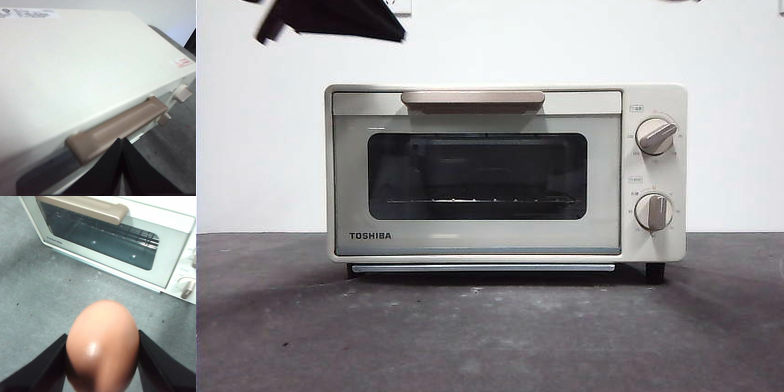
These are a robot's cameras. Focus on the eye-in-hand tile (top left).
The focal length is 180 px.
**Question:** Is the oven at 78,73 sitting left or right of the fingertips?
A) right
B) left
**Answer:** B

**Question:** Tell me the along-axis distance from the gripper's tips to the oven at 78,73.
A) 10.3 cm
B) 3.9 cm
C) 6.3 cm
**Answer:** A

